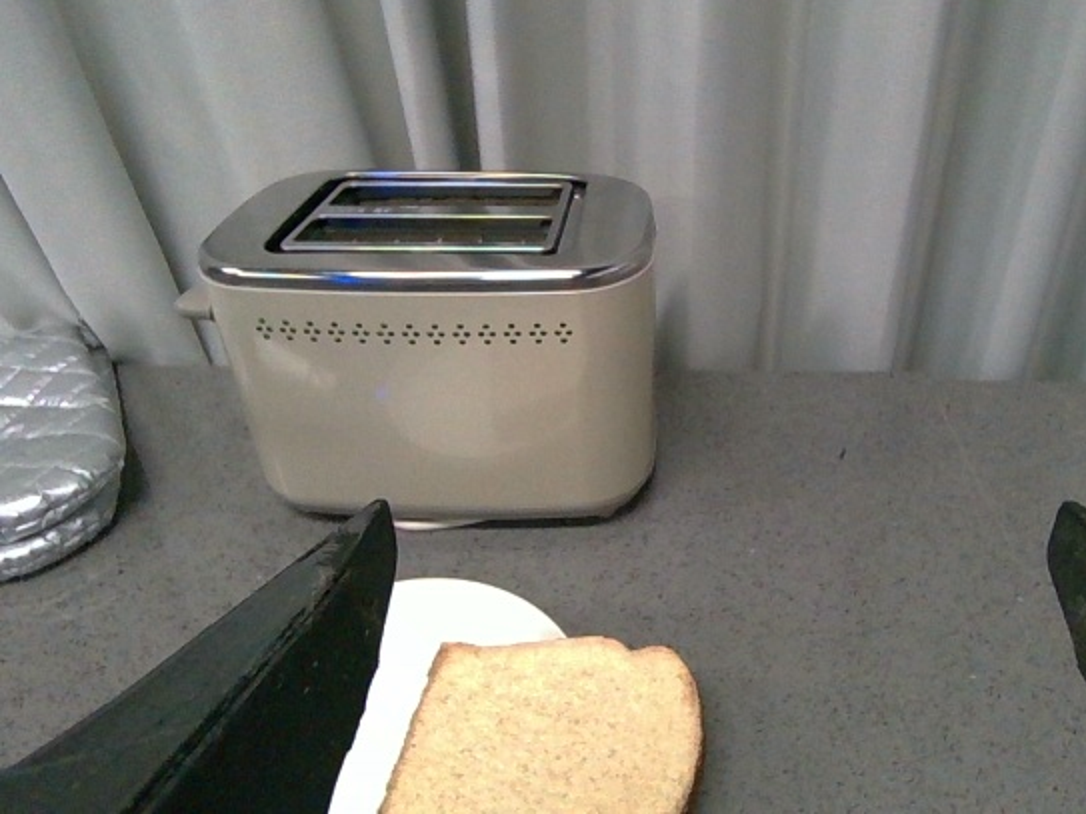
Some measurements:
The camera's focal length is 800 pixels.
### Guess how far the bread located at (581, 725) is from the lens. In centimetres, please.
The bread located at (581, 725) sits about 35.1 centimetres away.

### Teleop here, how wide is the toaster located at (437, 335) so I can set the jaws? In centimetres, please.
23.4 centimetres, roughly.

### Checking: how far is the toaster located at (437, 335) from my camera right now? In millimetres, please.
Approximately 418 millimetres.

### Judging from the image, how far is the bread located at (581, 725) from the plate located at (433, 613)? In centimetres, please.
approx 12.1 centimetres

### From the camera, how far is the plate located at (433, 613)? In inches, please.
17.0 inches from the camera.

